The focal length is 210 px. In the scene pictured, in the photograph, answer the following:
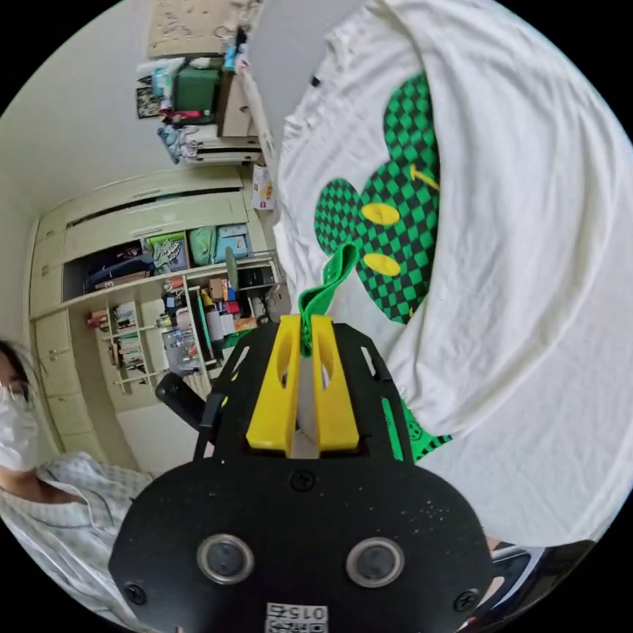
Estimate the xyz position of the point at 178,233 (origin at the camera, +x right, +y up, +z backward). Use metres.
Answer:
(-1.447, 0.891, -1.801)

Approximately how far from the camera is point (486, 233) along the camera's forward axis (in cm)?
12.5

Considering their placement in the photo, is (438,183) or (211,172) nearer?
(438,183)

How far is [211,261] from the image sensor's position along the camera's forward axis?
1997 mm

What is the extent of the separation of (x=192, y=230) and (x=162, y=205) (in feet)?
1.607

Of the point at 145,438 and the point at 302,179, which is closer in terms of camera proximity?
the point at 302,179

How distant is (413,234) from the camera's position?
0.205 metres

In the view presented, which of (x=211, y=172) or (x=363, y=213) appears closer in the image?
(x=363, y=213)

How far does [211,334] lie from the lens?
2056 mm

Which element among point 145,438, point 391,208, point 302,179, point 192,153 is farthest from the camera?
point 145,438

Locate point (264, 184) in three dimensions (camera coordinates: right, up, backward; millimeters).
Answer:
(-441, 1150, -1573)

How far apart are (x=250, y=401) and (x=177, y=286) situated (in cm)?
224.7

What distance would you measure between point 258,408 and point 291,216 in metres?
0.489

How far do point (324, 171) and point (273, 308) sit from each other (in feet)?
7.237

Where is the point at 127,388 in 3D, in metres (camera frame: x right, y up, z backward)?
(-2.221, -0.835, -1.730)

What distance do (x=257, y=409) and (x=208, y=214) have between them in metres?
2.466

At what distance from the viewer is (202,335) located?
191.4cm

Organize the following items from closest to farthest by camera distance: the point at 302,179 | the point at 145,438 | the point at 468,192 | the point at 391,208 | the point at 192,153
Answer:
the point at 468,192 < the point at 391,208 < the point at 302,179 < the point at 192,153 < the point at 145,438

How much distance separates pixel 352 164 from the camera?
9.81 inches

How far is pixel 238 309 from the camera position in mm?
2276

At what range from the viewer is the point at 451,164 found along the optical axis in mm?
128

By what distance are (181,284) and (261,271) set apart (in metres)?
0.847

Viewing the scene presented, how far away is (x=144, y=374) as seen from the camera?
182.8 cm
